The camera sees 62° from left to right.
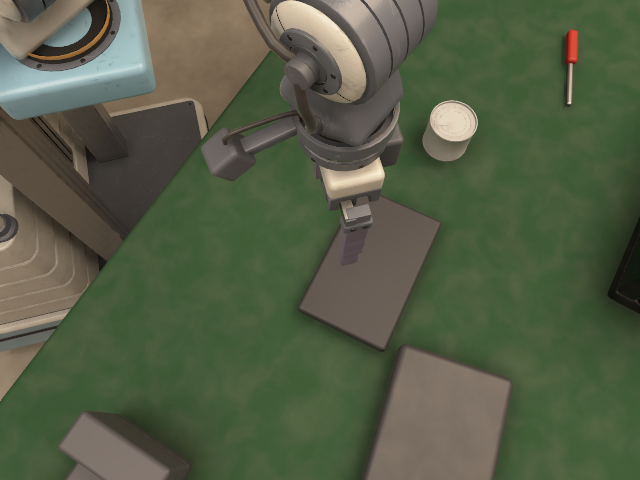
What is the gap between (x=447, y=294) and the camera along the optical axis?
2.591 feet

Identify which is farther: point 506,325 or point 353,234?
point 506,325

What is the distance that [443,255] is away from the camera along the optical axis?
2.660 feet

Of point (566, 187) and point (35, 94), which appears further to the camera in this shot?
point (566, 187)

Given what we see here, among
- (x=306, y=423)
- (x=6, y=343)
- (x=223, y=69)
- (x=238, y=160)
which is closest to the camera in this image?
(x=238, y=160)

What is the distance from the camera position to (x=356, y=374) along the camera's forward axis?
75.0cm

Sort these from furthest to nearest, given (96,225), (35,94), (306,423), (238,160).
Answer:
(96,225)
(306,423)
(35,94)
(238,160)

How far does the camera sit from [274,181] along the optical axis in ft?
2.80

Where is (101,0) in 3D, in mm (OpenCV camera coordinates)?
(-255, -279, 617)

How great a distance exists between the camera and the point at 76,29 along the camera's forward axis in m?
0.60

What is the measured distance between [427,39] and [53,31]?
0.62 meters

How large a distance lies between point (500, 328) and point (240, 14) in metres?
1.54

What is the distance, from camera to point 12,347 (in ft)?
4.64

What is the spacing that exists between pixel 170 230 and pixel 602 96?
76.1 cm

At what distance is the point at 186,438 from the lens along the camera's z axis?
72.0 centimetres

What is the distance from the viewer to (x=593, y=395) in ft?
2.43

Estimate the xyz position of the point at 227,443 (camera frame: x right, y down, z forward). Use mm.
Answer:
(-126, 276, 718)

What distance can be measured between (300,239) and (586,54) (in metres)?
0.61

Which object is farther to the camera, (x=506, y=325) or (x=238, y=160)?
(x=506, y=325)

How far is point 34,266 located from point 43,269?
0.03 m

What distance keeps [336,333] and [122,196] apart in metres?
0.86

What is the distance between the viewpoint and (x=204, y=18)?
1870 mm

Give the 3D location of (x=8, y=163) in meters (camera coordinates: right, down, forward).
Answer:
(-0.491, -0.121, 0.833)
